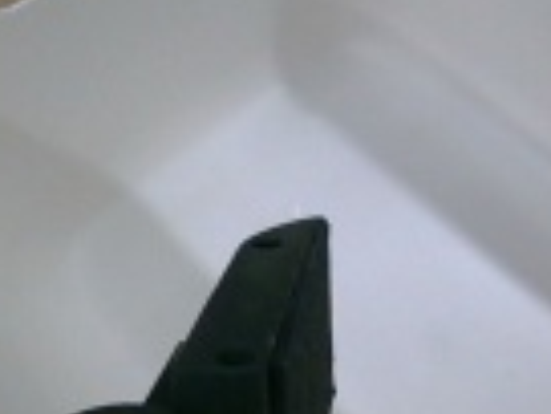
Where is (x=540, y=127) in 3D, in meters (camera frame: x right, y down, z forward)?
(0.091, -0.027, 0.293)

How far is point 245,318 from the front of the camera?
0.083 metres

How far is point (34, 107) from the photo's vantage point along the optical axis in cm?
27.6

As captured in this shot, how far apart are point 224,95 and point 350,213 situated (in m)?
0.062

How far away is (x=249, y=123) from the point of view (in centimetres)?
32.3

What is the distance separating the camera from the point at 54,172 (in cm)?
29.3

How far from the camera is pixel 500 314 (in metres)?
0.271

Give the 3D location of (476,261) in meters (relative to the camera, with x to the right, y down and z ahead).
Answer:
(0.066, 0.018, 0.281)

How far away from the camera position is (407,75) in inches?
12.62

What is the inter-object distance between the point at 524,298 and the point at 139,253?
128mm

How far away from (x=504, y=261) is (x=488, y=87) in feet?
0.214

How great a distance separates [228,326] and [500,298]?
20.7 centimetres

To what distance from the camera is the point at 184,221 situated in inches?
12.12

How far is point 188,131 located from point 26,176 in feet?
0.193

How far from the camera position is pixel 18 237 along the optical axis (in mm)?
287

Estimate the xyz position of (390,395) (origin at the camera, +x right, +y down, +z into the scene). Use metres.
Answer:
(0.036, 0.058, 0.265)

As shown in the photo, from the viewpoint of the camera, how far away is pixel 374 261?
0.289m
